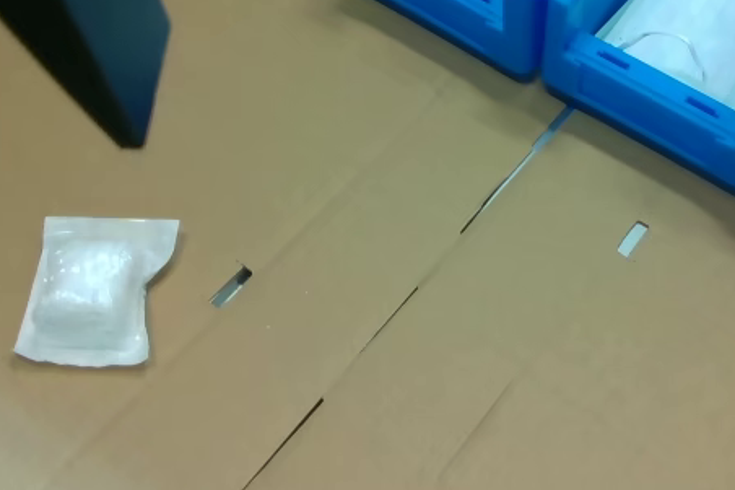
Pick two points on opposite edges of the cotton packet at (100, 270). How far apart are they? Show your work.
Real size ~ 8.0 cm
Endpoints: (78, 365), (113, 218)
Apparent size = sqrt((113 - 78)**2 + (365 - 218)**2) = 151 px
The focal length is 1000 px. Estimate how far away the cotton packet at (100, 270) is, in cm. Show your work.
Distance from the camera = focal length * real size / apparent size = 1000 * 8.0 / 151 = 53.0 cm
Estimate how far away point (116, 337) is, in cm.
51.2
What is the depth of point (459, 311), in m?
0.55
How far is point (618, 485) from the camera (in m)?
0.50
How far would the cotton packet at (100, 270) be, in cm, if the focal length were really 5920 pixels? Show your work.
Distance from the camera = focal length * real size / apparent size = 5920 * 8.0 / 151 = 313.6 cm
